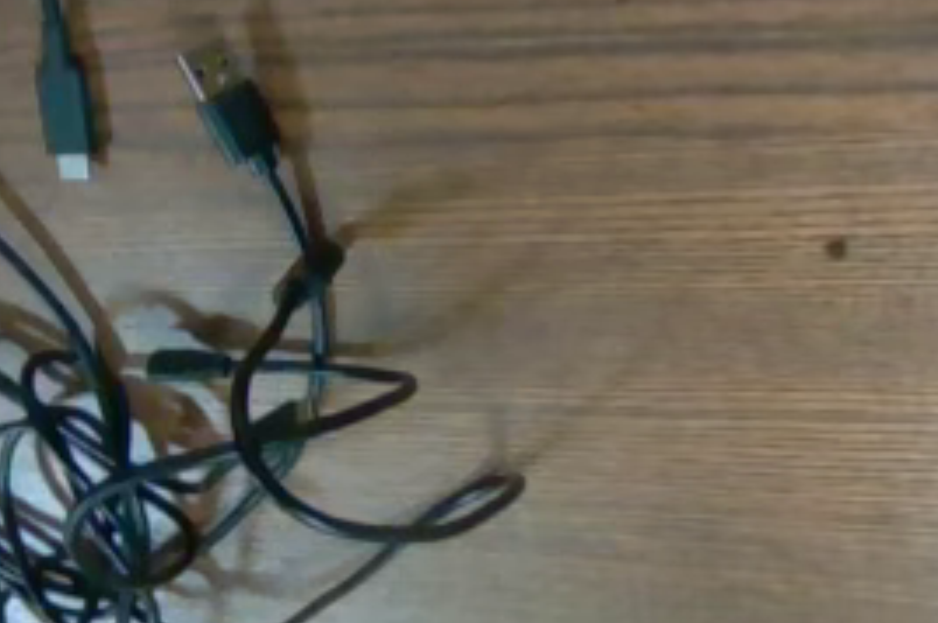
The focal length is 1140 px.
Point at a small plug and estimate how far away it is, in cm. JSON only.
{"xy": [232, 99], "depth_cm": 27.9}
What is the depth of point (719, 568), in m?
0.286
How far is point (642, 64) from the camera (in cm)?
25.4
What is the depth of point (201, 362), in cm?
31.0
